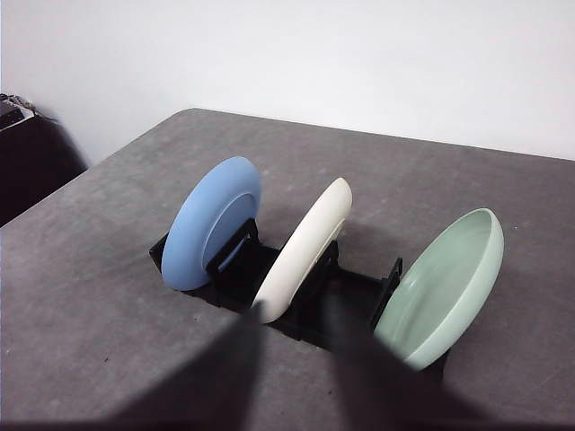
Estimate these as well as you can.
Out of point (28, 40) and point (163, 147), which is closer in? It's point (163, 147).
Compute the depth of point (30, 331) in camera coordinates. Looks like 23.6 inches.
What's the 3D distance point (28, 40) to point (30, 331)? About 48.0 inches, straight-line.
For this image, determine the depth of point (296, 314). 19.0 inches or so.
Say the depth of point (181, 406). Looks like 2.6 inches.
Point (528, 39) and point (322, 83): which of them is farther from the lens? Point (322, 83), I'd say.
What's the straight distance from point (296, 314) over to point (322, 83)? I get 20.9 inches.
